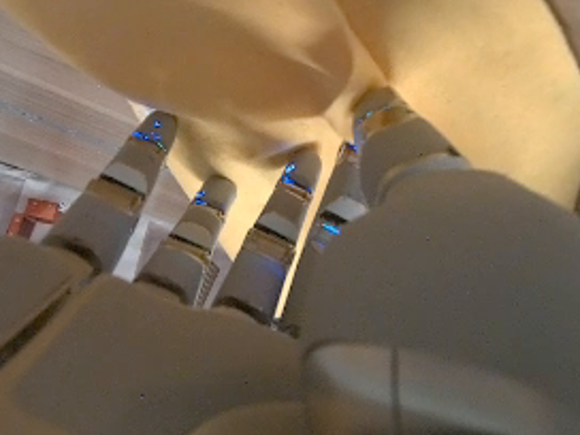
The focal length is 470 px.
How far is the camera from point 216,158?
15.9 centimetres

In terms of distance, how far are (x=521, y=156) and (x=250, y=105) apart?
0.08 m

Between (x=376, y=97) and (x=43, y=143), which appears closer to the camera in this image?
(x=376, y=97)

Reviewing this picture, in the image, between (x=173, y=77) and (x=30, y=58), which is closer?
(x=173, y=77)

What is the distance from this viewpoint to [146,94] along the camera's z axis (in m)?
0.14

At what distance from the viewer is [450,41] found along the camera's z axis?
4.41 inches

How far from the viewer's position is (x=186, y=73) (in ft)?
0.43

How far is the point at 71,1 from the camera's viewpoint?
0.374 feet

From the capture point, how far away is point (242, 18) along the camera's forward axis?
0.11 metres

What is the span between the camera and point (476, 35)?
110 millimetres

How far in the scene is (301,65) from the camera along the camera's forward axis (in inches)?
4.69

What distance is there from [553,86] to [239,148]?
88mm

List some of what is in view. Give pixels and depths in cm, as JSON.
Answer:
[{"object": "bulging felt", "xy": [207, 5], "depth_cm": 10.8}]

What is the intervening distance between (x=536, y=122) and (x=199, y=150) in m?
0.10

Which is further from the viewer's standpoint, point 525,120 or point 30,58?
point 30,58

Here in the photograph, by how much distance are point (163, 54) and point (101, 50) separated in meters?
0.02

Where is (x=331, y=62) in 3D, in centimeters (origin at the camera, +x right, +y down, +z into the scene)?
(1.0, -3.6, 11.7)

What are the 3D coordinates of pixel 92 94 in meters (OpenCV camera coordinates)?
(-0.104, -0.060, 0.238)
